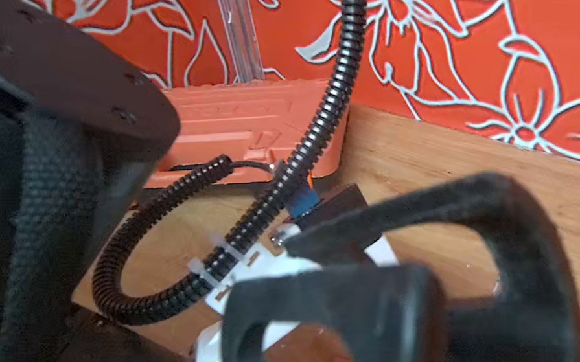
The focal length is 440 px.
Given the spot at (x=302, y=202) and the spot at (x=161, y=122), return the one closer to the camera.

spot at (x=161, y=122)

How far off is the spot at (x=372, y=135) from whoever took this picture, in cm? A rough figure will do.

56

Looking at this photo, what's the depth of the spot at (x=308, y=59), in cm? A rough figure will do.

74

In terms of distance to the camera, which is greater: the spot at (x=477, y=26) or the spot at (x=186, y=83)?

spot at (x=186, y=83)

How long would a straight line from the spot at (x=372, y=135) to the spot at (x=477, y=26) be, in cm? A rough figure will do.

18

What distance separates the spot at (x=161, y=122) from the spot at (x=186, y=83), in cm? A rough figure will do.

67

Estimate how far from the lens the spot at (x=240, y=110) is. Answer in cm. A rough figure will do.

55

